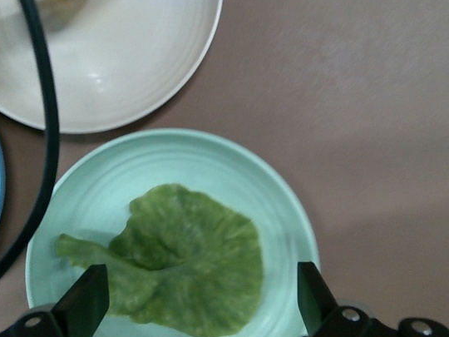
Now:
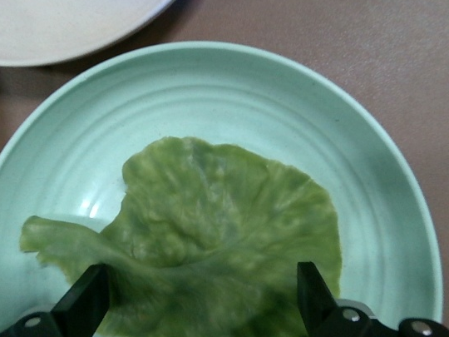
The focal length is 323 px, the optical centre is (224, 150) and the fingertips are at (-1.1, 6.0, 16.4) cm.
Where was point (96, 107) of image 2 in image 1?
[113, 159]
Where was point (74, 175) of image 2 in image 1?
[95, 201]
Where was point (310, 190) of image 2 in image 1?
[249, 229]
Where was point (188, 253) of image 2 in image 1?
[169, 259]
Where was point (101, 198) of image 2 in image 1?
[113, 217]
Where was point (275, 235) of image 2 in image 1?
[223, 255]
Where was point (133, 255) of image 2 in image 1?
[132, 257]
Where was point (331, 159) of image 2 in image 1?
[266, 208]
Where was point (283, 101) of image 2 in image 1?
[239, 167]
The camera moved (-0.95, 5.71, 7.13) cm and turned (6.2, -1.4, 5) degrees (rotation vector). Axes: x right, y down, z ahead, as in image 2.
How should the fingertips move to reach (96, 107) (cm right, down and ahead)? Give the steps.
Same point in image 1: (113, 159)
Lens distortion: small
With the camera's turn undone = (113, 159) rotated by (-6.2, 1.4, -5) degrees = (123, 203)
Parallax in y = 203 - 107 = 96 px
Pixels from centre = 203 - 150 = 53 px
Depth = (focal length × move down - pixels from centre × move ahead) / parallax = (323 × 5.71 - 53 × 7.13) / 96 = (1844.33 - 377.89) / 96 = 1466.44 / 96 = 15.3 cm
Right of the camera = (x - centre x) × depth / focal length = (96 - 224) × 15.3 / 323 = -6.1 cm
Down from the camera = (y - centre y) × depth / focal length = (107 - 150) × 15.3 / 323 = -2.0 cm
From the fingertips = (right, down, depth) - fingertips = (-6.1, -2.0, 15.3) - (-1.1, 6.0, 16.4) = (-5.0, -8.0, -1.1) cm
Between the fingers? no
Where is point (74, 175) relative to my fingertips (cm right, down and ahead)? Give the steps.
Same point in image 1: (95, 201)
Lens distortion: small
With the camera's turn undone = (95, 201) rotated by (-6.2, 1.4, -5) degrees = (107, 248)
Parallax in y = 248 - 175 = 73 px
Pixels from centre = 248 - 150 = 98 px
Depth = (focal length × move down - pixels from centre × move ahead) / parallax = (323 × 5.71 - 98 × 7.13) / 73 = (1844.33 - 698.74) / 73 = 1145.59 / 73 = 15.7 cm
Right of the camera = (x - centre x) × depth / focal length = (74 - 224) × 15.7 / 323 = -7.3 cm
Down from the camera = (y - centre y) × depth / focal length = (175 - 150) × 15.7 / 323 = 1.2 cm
From the fingertips = (right, down, depth) - fingertips = (-7.3, 1.2, 15.7) - (-1.1, 6.0, 16.4) = (-6.2, -4.8, -0.7) cm
Between the fingers? no
